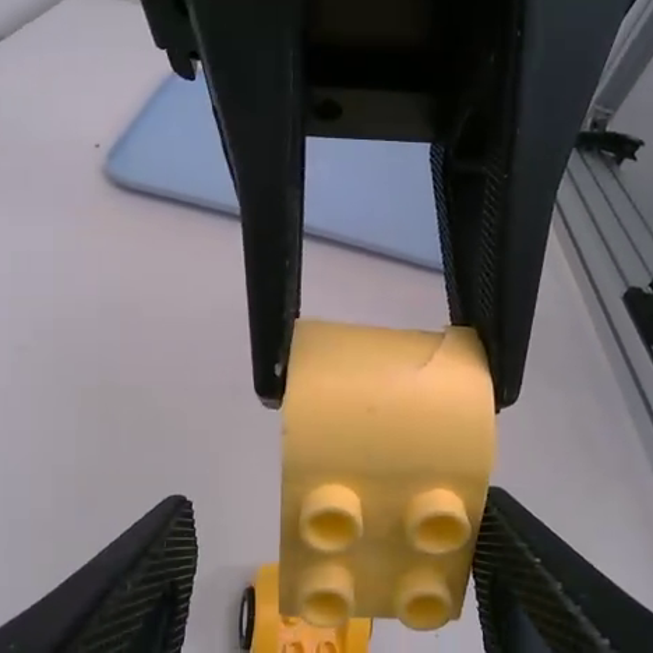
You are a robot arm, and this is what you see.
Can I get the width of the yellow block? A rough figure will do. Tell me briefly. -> The yellow block: about 3 cm.
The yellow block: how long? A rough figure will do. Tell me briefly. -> About 5 cm, I think.
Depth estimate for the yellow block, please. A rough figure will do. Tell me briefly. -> 8 cm or so.
